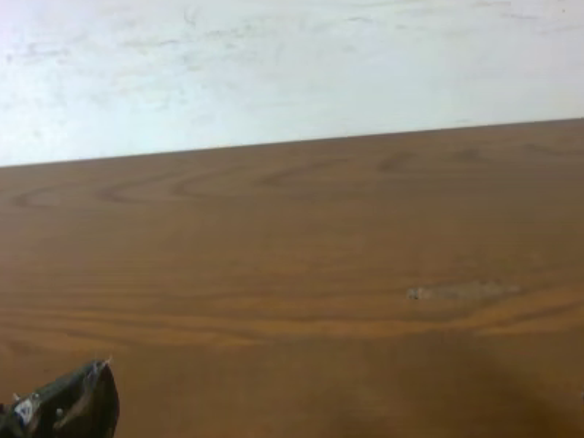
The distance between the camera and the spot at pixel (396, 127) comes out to sixty centimetres.
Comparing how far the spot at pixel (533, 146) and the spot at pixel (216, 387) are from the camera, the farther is the spot at pixel (533, 146).
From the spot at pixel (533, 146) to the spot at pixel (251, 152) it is thirty-four centimetres.
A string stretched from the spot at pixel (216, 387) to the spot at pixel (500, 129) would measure forty-six centimetres.
